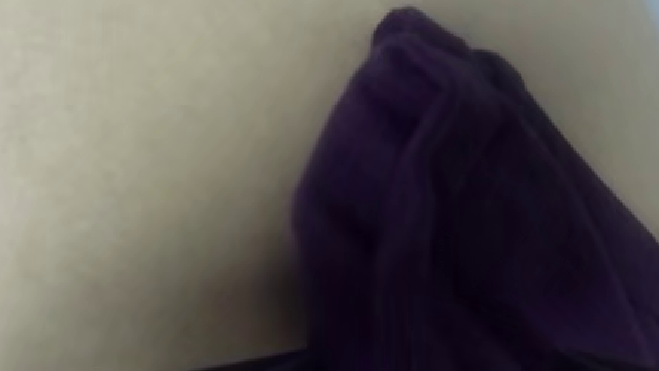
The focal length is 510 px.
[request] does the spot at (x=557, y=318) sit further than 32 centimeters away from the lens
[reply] no
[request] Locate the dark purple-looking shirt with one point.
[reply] (x=460, y=223)
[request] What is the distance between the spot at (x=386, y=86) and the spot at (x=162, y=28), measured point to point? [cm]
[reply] I'd say 5.3 centimeters.
